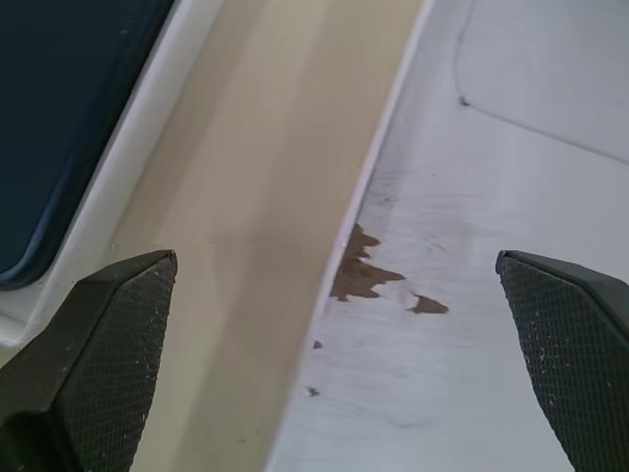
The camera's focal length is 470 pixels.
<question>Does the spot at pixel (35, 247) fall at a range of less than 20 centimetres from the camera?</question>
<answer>yes</answer>
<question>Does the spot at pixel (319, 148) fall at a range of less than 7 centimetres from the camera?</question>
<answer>no</answer>
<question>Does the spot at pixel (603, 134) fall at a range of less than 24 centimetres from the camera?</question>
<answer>yes</answer>
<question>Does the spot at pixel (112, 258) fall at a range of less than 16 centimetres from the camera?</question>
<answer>yes</answer>
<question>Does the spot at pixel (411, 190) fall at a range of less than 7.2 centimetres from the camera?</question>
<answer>no</answer>
